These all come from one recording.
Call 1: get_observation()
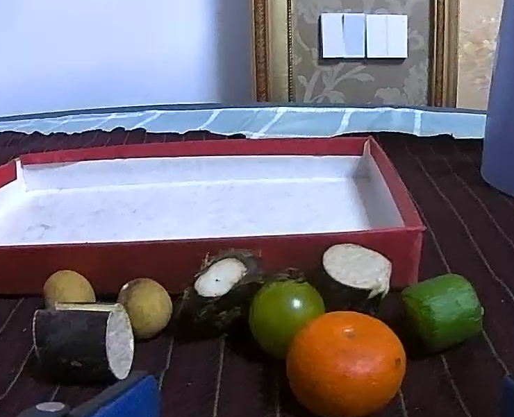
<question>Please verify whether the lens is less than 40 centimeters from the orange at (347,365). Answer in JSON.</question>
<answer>{"answer": true}</answer>
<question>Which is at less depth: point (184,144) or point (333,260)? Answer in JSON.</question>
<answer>{"answer": "point (333,260)"}</answer>
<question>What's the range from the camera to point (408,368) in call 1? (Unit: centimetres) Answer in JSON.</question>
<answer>{"answer_cm": 19.5}</answer>
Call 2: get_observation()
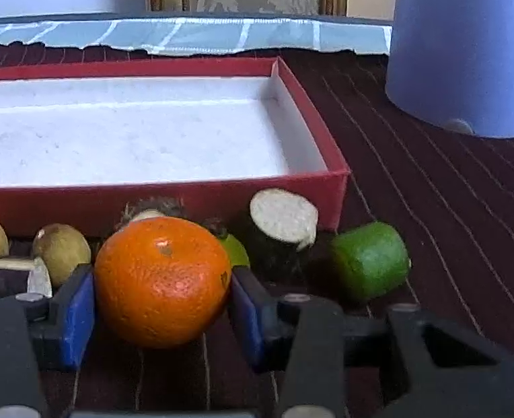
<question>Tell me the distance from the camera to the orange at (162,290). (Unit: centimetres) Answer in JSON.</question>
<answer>{"answer_cm": 12.5}</answer>
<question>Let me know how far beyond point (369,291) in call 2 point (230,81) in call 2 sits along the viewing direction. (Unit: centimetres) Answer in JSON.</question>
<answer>{"answer_cm": 18.5}</answer>
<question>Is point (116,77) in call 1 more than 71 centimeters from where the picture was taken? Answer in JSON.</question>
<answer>{"answer": true}</answer>
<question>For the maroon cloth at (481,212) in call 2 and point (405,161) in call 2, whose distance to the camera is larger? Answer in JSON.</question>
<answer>{"answer": "point (405,161) in call 2"}</answer>
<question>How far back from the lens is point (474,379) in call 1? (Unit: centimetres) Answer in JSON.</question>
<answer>{"answer_cm": 18.2}</answer>
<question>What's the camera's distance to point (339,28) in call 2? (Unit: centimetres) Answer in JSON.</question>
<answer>{"answer_cm": 59.1}</answer>
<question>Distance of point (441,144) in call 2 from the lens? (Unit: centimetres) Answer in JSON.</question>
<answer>{"answer_cm": 34.4}</answer>
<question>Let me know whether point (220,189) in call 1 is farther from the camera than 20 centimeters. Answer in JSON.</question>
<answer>{"answer": true}</answer>
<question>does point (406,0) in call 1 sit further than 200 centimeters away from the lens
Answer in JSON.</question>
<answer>{"answer": false}</answer>
